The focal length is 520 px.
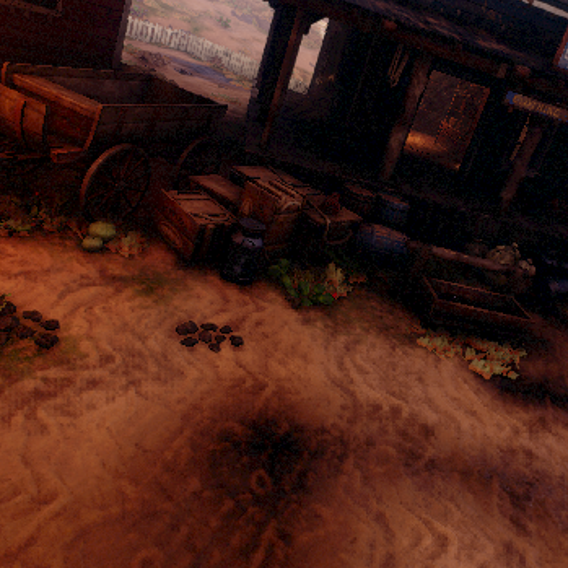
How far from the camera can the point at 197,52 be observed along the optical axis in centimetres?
2604

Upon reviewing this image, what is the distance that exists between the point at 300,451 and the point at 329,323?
7.10ft

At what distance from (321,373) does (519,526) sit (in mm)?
2191

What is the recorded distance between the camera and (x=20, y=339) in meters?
4.91

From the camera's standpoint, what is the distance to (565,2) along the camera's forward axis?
9.28 meters

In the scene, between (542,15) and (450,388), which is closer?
(450,388)

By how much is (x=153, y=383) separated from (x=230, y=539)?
1.55 m

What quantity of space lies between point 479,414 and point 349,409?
5.12 feet

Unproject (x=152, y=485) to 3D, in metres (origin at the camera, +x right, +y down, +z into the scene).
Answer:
(-0.89, 1.36, 4.00)

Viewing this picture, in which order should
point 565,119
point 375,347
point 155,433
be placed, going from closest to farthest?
point 155,433 → point 375,347 → point 565,119

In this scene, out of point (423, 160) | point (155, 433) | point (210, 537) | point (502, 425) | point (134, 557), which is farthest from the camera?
point (423, 160)

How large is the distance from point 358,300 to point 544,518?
3381mm

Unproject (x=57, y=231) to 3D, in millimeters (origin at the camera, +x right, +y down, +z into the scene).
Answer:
(-2731, -688, 6653)

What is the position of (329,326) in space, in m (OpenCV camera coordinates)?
(0.58, 0.47, 6.46)

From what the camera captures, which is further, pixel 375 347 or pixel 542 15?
pixel 542 15

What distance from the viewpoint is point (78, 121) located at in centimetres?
655

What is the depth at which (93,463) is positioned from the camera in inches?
158

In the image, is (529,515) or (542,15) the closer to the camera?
(529,515)

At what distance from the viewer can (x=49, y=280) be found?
226 inches

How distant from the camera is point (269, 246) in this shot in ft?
23.3

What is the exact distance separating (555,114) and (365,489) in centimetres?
740

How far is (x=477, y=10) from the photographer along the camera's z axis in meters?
9.32

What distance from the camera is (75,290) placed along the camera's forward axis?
5.76 meters
